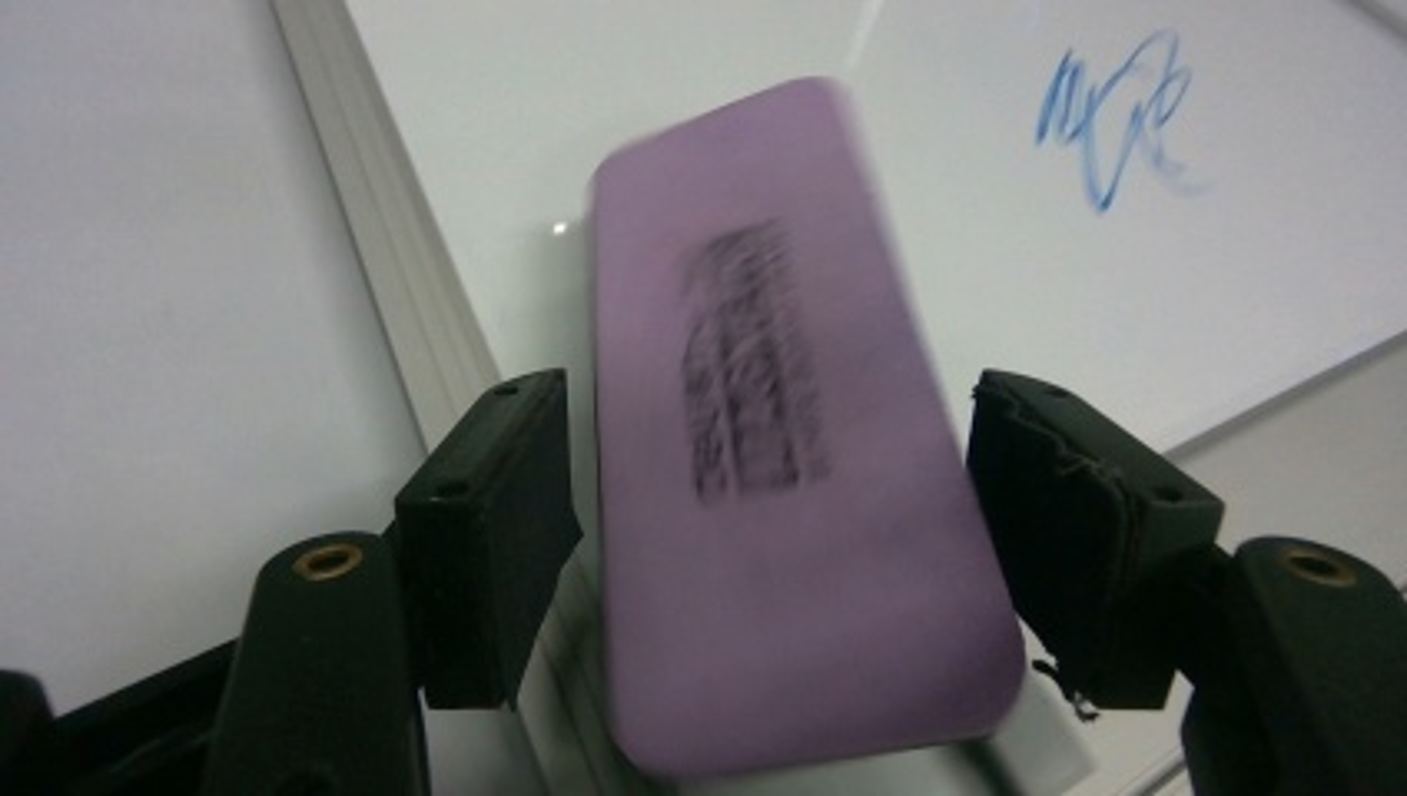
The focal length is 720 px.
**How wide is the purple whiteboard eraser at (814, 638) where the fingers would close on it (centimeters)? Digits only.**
4.4

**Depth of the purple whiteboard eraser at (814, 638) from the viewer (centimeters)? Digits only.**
8.0

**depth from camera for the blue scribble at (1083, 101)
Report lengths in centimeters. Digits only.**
24.1

